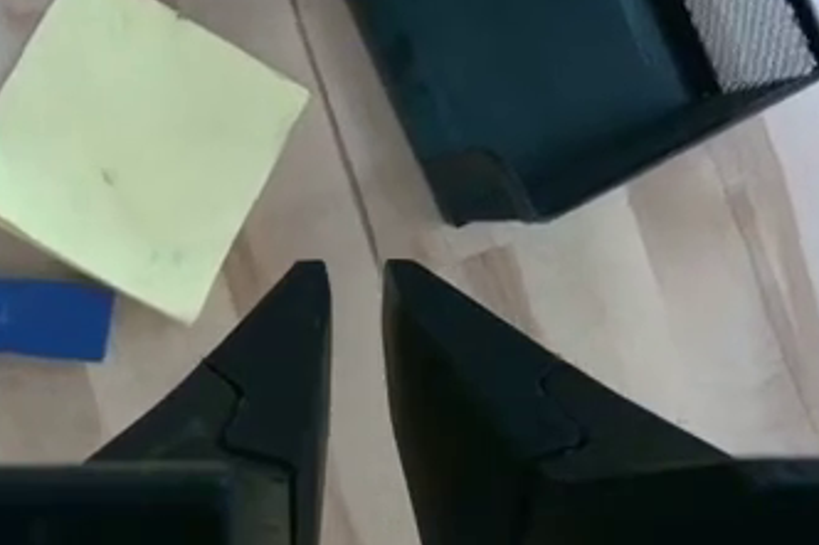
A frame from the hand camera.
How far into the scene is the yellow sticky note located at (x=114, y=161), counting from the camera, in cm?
22.3
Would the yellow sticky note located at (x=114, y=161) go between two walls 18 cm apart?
yes
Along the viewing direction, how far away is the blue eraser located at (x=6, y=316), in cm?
21.0
